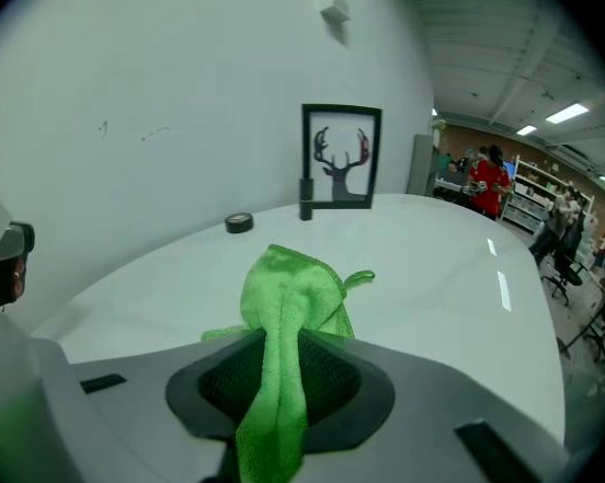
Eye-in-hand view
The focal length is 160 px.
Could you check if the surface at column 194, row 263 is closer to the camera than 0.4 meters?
yep
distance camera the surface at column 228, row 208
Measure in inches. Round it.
12 inches
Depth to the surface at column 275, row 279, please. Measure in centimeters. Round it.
12 centimeters
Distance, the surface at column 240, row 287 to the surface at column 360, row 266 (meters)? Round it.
0.14 meters
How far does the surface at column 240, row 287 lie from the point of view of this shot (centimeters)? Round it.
16 centimeters
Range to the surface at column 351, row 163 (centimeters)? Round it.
31 centimeters
